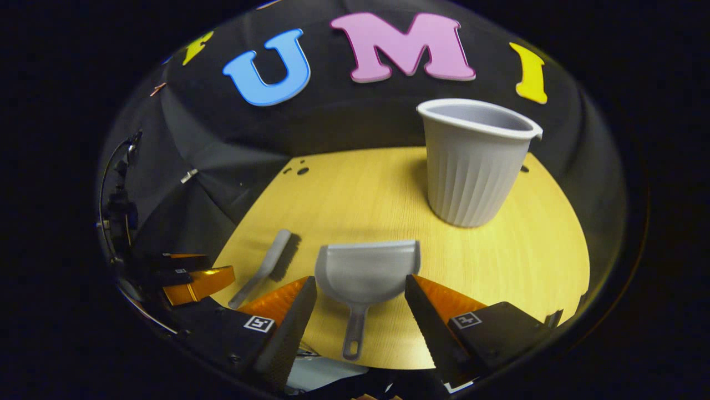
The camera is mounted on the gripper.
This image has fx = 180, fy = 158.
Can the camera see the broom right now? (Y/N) Y.
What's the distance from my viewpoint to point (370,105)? That's 51.1 centimetres.
